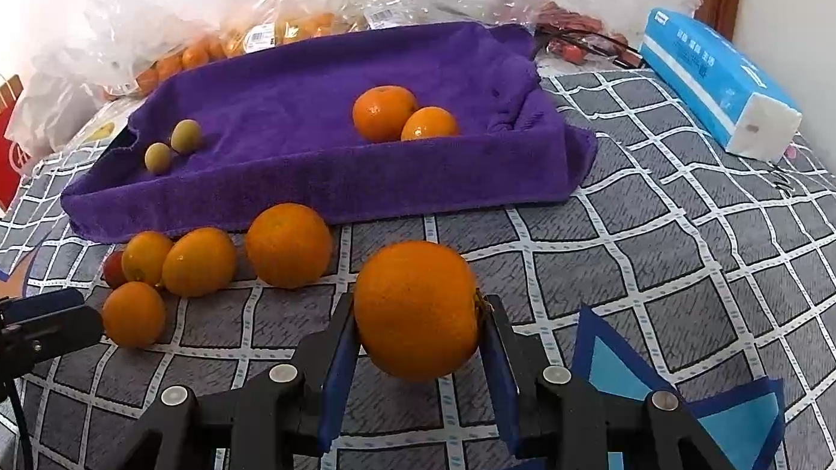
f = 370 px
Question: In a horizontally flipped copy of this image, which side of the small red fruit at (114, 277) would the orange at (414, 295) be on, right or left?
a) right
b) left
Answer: b)

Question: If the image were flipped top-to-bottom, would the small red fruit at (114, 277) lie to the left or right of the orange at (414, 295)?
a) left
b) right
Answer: a)

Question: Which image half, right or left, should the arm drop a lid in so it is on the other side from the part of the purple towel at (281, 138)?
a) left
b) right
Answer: b)

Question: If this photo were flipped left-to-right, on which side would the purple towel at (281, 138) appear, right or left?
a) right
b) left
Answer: a)

